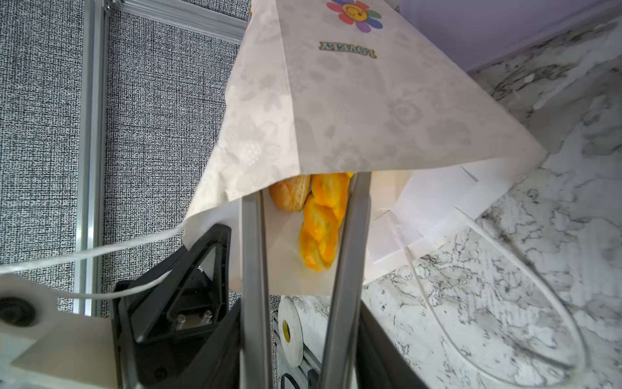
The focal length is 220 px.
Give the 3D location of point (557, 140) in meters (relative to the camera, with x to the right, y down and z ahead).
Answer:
(0.147, -0.025, 0.125)

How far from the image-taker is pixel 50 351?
11.7 centimetres

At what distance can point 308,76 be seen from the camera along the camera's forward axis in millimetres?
95

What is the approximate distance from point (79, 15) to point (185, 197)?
0.422 metres

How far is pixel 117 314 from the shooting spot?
0.161 m

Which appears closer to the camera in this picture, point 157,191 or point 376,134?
point 376,134

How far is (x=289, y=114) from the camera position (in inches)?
3.27

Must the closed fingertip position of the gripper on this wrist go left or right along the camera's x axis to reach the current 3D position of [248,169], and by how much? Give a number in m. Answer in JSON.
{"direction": "left", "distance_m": 0.020}

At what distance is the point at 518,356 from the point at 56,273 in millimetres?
684

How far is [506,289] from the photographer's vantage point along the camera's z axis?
0.479 feet

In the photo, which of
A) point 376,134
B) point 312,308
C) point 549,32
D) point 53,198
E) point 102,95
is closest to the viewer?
point 376,134

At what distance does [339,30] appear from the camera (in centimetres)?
12.4

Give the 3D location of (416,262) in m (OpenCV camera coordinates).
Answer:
(0.108, 0.066, 0.205)

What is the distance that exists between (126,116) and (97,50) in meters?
0.130

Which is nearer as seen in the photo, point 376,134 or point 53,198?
point 376,134

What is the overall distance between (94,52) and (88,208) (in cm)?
31.1

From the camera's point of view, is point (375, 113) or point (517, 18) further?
point (517, 18)

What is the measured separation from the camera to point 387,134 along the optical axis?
8.5cm

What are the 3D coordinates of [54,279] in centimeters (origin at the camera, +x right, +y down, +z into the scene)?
(-48.1, 17.0, 42.3)

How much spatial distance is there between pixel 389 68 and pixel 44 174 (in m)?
0.638

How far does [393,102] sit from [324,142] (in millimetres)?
42

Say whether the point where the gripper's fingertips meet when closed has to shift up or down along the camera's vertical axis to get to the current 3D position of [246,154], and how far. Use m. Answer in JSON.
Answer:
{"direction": "up", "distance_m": 0.063}

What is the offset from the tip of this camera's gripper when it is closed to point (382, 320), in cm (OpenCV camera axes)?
(9.2, 8.9, 14.9)

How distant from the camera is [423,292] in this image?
195 millimetres

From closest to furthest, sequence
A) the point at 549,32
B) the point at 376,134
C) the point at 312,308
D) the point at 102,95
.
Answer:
the point at 376,134 < the point at 549,32 < the point at 312,308 < the point at 102,95

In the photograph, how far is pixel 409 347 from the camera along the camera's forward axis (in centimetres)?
21.3

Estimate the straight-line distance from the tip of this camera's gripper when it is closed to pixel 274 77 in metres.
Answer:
0.096
